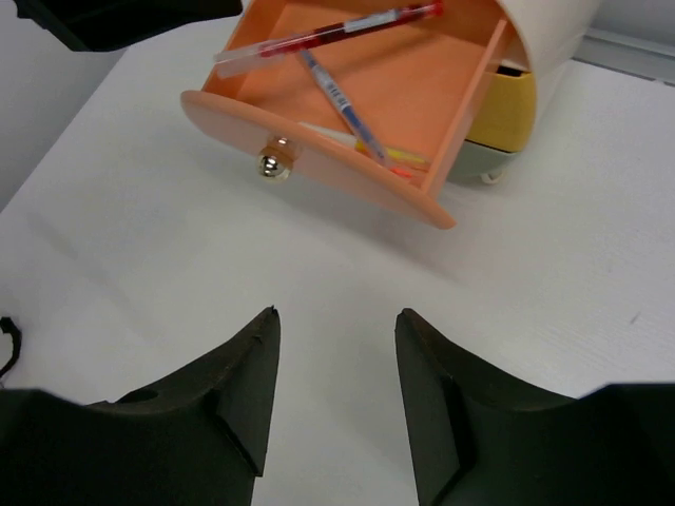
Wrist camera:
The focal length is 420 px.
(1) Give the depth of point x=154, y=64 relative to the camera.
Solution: approximately 66.6 cm
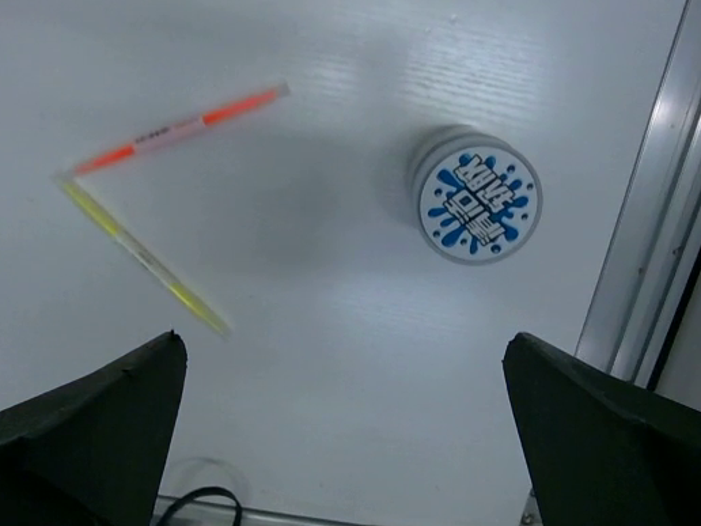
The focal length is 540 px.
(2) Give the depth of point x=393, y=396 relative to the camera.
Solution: approximately 38.4 cm
